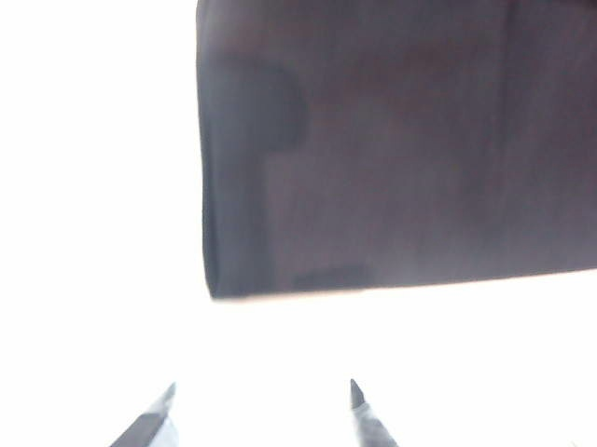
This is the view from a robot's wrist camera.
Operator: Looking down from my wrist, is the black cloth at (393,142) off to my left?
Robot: no
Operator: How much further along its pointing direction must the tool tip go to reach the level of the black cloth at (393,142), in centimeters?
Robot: ~9.9 centimeters
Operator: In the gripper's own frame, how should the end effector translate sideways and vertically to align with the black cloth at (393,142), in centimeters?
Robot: right 4.3 centimeters, then up 2.6 centimeters
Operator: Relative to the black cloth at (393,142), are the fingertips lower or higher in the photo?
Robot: lower
